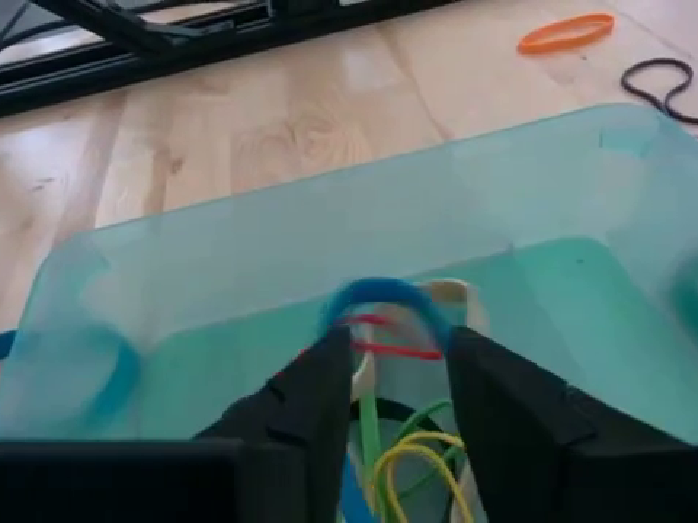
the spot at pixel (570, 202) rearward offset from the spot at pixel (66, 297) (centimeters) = 3.3
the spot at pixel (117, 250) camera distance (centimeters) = 19.7
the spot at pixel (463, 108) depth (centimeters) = 32.3
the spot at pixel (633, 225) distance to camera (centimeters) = 21.2
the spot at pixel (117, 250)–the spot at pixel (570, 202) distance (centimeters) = 20.4
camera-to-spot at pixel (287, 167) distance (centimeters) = 31.1
